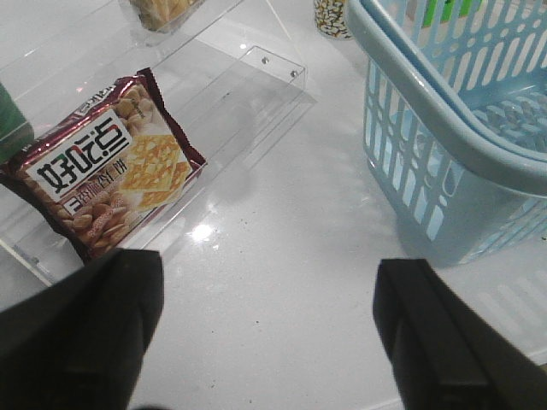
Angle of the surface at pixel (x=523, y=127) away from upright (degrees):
89 deg
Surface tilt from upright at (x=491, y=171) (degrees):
13 deg
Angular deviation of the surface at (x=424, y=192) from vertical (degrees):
5 deg
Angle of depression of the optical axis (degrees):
58 deg
